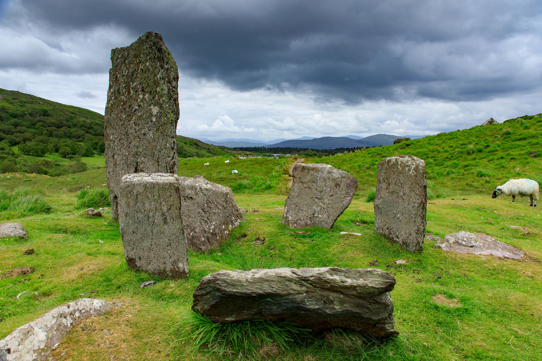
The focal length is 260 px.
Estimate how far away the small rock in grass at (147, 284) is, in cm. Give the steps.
Edge pixels: (140, 285), (154, 283)
Physical size: about 25.5 cm
Size in the image = sqrt((154 - 140)^2 + (285 - 283)^2) = 14 px
Distance from the camera = focal length * physical size / size in the image = 260 * 25.5 / 14 = 473.6 cm
